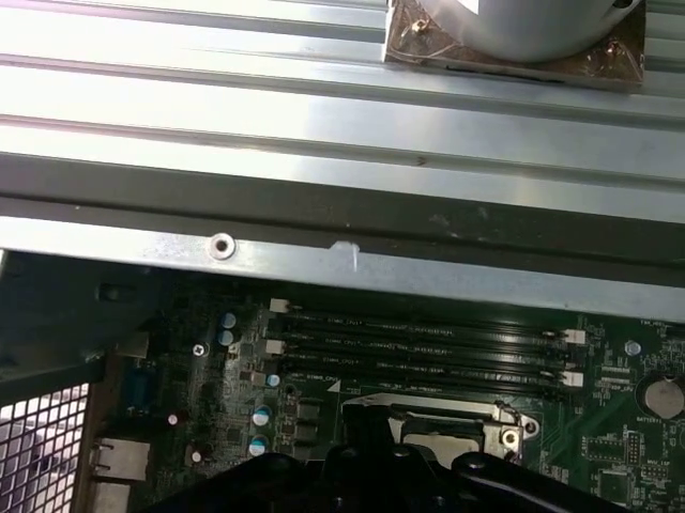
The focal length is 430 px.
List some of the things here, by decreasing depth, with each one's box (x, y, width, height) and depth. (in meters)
- brown square block: [384, 0, 262, 92], 0.259 m
- white cylinder: [418, 0, 223, 62], 0.237 m
- green motherboard: [119, 283, 566, 230], 0.222 m

